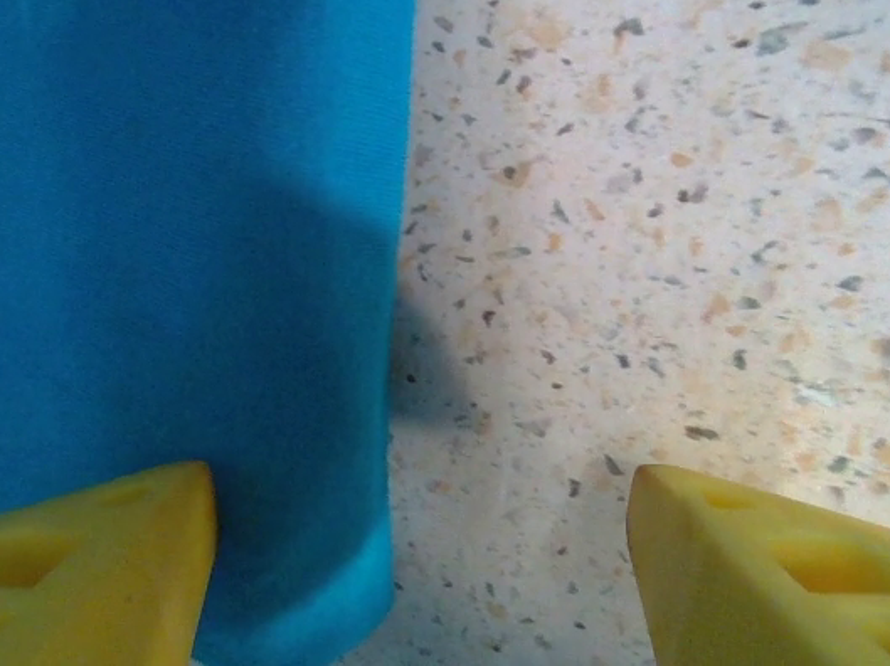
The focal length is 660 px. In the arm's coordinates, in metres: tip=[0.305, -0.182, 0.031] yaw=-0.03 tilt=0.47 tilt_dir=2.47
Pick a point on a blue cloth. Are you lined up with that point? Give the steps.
Blue cloth: pixel (143, 59)
Spot straight below the gripper: (463, 442)
Error right in the image: about -0.046 m
Error up in the image: about 0.063 m
Image right, in the arm's axes = (cos(yaw), sin(yaw)) = (cos(-0.03), sin(-0.03)) = (1.000, -0.030)
Image up, in the arm's axes = (-sin(yaw), cos(yaw)) = (0.030, 1.000)
Move = error right * image right + error up * image up = -0.046 * (1.000, -0.030) + 0.063 * (0.030, 1.000) = (-0.044, 0.064) m
Target = tip + move = (0.305, -0.182) + (-0.044, 0.064) = (0.261, -0.118) m
Length of the move = sqrt((-0.044)^2 + 0.064^2) = 0.078 m
Lined up (within 0.02 m)? 0.078 >= 0.02, so no
